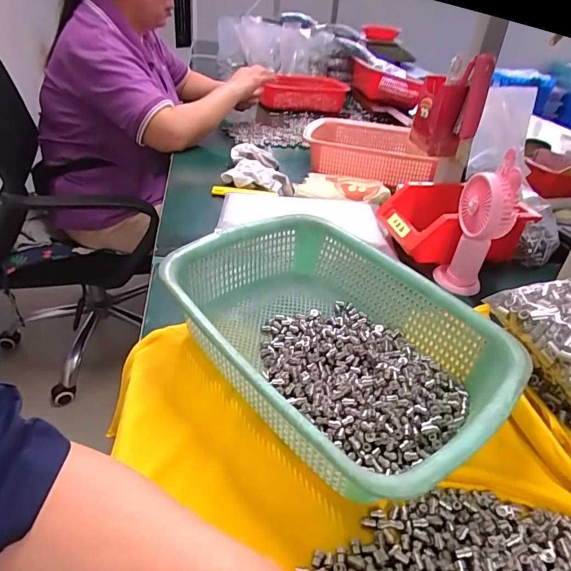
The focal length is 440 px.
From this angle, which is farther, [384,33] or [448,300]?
[384,33]

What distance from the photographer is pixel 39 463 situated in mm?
248

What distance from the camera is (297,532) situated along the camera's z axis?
0.295m

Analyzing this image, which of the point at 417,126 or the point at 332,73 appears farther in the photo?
the point at 332,73

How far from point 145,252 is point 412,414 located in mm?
912

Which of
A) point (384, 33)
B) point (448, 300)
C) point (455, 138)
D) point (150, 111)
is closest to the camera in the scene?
point (448, 300)

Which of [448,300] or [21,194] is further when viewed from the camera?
[21,194]

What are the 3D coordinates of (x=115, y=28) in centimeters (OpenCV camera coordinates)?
(-36.0, -54.3, 92.5)

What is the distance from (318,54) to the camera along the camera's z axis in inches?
64.30

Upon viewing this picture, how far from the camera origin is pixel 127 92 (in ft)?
2.972

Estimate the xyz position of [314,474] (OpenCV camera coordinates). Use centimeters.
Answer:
(2.2, 14.3, 33.2)

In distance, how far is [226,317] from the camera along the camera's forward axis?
0.469 meters

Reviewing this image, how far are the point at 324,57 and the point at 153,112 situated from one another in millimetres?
938

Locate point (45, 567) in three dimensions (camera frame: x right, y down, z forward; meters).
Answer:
(-0.119, 0.140, 0.217)

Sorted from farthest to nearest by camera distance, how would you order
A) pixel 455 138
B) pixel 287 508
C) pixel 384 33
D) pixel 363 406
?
pixel 384 33 → pixel 455 138 → pixel 363 406 → pixel 287 508

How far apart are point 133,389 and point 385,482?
0.760 ft

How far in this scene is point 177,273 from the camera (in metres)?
0.410

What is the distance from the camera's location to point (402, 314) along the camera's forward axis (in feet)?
1.486

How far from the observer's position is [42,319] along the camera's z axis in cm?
146.0

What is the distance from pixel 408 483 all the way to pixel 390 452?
8.3cm

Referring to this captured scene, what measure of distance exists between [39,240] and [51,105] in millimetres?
355

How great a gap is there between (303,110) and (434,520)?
1277mm

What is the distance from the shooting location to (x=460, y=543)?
11.41 inches
